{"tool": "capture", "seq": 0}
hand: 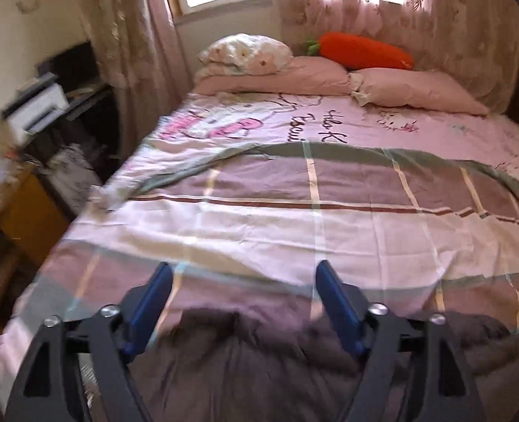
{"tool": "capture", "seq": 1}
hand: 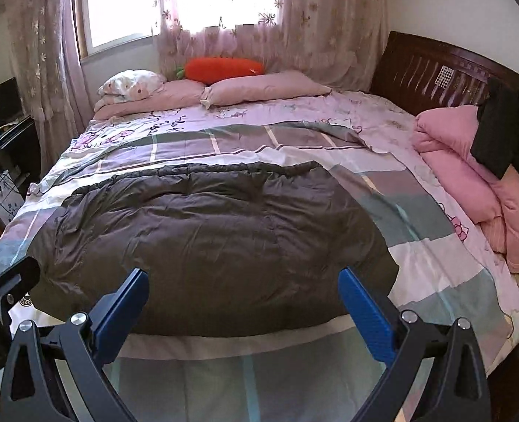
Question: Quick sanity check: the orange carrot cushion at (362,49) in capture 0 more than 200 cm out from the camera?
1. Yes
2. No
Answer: 2.

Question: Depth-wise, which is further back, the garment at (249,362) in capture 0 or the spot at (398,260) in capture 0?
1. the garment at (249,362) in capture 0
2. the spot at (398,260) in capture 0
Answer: 2.

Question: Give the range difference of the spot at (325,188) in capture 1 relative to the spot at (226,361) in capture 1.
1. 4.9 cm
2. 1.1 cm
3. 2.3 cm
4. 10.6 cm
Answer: 4.

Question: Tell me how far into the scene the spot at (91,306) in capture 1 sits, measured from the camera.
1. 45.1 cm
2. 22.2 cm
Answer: 2.

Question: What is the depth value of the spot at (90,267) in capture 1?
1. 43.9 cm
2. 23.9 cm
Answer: 2.

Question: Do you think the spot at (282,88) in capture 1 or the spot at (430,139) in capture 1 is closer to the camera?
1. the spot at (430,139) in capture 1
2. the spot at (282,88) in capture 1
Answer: 1.

